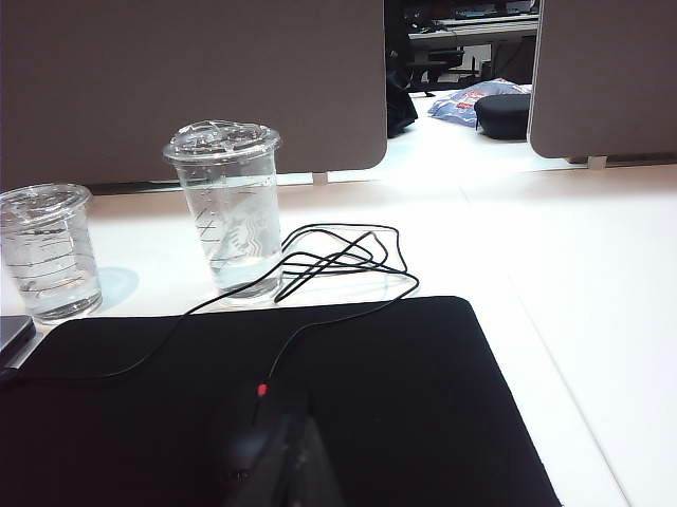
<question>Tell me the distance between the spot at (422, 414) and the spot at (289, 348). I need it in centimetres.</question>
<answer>Straight line: 11.8 cm.</answer>
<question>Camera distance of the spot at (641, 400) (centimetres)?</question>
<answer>Depth: 30.9 cm.</answer>
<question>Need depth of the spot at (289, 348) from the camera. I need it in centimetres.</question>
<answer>About 37.2 cm from the camera.</answer>
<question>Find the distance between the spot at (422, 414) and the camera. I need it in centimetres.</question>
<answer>Roughly 30.4 cm from the viewpoint.</answer>
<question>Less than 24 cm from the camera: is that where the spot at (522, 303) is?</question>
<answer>No</answer>
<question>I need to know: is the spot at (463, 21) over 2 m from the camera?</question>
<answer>Yes</answer>
